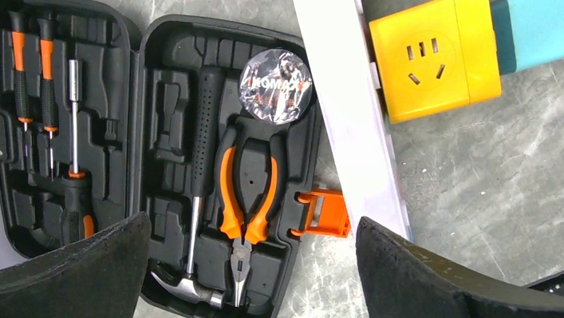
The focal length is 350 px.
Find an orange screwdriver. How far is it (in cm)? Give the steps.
Position in the image: (17, 18)
Edge pixels: (17, 12), (26, 156)
Size in pixels = √((26 − 17)² + (156 − 12)²) = 144 px
True size ≈ 12.6 cm
Depth = focal length × true size / size in pixels = 350 × 12.6 / 144 = 30.6 cm
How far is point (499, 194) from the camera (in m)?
0.250
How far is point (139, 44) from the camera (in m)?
0.267
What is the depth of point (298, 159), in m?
0.254
